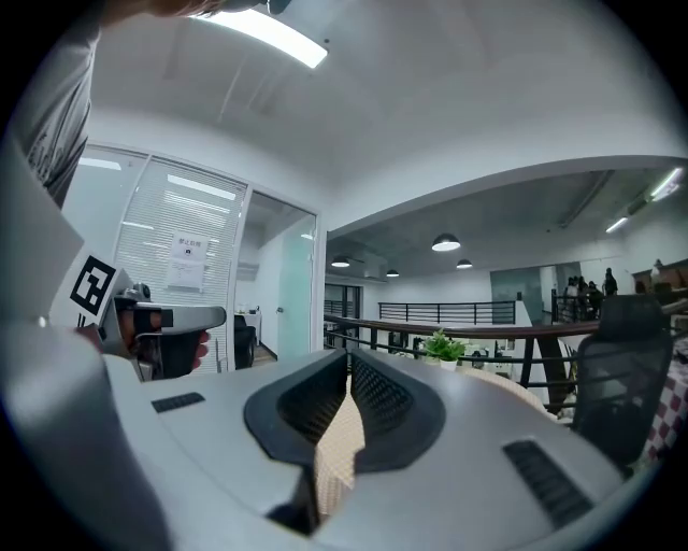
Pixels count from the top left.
**Find which of the spot at (464, 151) and the spot at (303, 205) lies farther from the camera.**
the spot at (303, 205)

**The spot at (373, 310) further away than the spot at (396, 230)?**
yes

**In this photo, does the spot at (493, 269) lie less than 200 centimeters from the point the shot was taken from?**
no

**What is the distance between the camera and the spot at (289, 350)? Roughly is fine.**
around 217 centimeters

**What's the camera depth reading for the spot at (212, 349)? Roughly is fine.**
around 109 centimeters

